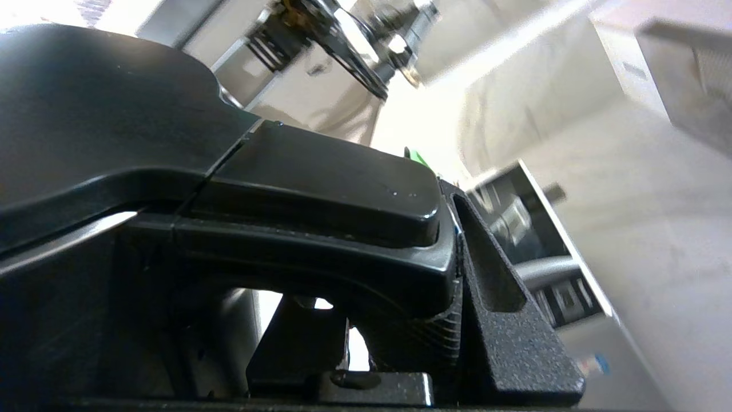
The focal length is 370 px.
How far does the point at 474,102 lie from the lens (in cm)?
150.0

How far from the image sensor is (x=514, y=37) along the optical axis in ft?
4.815

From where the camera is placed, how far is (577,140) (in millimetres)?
1380

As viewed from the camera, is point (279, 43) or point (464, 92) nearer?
point (279, 43)

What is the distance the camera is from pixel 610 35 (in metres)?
1.266

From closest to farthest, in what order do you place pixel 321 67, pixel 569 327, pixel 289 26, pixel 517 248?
1. pixel 569 327
2. pixel 517 248
3. pixel 289 26
4. pixel 321 67

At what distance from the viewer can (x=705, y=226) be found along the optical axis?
83.8cm

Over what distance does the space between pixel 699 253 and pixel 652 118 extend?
0.597 m

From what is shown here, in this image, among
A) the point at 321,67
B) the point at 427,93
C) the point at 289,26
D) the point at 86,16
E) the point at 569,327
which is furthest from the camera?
the point at 427,93

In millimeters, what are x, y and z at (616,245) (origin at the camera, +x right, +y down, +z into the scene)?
(653, 91, 959)

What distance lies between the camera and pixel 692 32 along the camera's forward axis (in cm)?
94.9

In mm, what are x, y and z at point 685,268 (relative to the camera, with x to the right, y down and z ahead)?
(699, 127, 802)

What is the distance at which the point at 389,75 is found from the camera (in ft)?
4.216

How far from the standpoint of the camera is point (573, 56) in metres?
1.357

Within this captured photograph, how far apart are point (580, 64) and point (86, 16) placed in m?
1.517

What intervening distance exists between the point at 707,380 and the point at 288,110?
1.516 m

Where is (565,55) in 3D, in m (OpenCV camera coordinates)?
(0.735, -0.579, 1.358)

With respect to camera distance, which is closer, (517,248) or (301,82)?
(517,248)

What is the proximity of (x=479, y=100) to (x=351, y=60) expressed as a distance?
1.948ft

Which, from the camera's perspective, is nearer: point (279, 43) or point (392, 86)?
point (279, 43)

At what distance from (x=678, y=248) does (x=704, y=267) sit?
73 mm

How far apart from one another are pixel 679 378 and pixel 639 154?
27.66 inches

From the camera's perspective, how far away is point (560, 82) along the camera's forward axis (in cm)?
141.1
